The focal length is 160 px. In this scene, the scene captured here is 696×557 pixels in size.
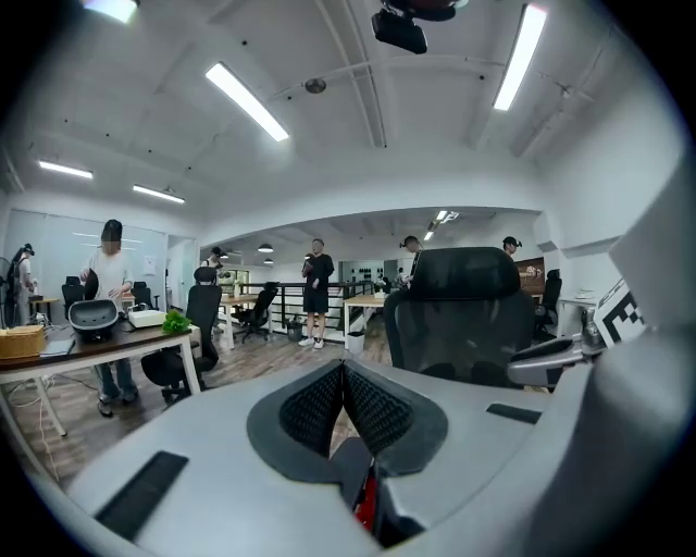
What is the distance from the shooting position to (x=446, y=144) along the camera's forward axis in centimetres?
212.4

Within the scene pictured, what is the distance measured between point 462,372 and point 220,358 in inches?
103.86

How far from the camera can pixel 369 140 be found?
8.227ft

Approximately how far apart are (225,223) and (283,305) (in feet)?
9.469

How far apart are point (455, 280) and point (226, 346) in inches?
122.68

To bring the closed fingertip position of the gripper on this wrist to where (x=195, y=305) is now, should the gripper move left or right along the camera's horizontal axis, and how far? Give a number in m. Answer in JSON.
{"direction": "left", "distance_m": 1.335}

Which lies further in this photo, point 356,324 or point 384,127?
point 356,324

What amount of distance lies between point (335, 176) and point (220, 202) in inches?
144.07

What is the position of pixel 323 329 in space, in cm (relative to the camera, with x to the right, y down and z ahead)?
(-37.3, 82.8, 259.2)

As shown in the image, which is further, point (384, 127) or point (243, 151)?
point (243, 151)

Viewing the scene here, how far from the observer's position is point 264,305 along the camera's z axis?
2.610m

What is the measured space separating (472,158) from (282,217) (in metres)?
3.696

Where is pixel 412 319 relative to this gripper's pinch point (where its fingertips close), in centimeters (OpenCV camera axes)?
(20.7, 8.0, 39.3)

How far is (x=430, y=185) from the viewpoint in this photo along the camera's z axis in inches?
89.16

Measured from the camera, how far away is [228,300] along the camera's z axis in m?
2.332

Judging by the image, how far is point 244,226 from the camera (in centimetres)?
345.4

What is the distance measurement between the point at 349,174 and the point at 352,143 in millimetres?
688

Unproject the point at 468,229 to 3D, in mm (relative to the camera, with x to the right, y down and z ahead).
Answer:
(4334, -1761, 4950)

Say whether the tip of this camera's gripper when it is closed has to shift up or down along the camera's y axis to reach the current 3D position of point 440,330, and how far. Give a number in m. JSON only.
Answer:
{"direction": "down", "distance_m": 0.112}

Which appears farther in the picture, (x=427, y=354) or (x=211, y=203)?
(x=211, y=203)

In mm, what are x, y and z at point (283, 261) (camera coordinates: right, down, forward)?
(-2289, -605, 5717)

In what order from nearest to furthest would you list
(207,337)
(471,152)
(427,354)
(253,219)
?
(427,354) < (207,337) < (471,152) < (253,219)

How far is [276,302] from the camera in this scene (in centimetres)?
355.2

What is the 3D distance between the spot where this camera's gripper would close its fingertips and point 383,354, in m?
2.438

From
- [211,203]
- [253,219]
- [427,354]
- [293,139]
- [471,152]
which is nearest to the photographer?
[427,354]

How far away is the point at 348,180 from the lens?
8.798 feet

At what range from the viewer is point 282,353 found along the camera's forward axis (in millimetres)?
2213
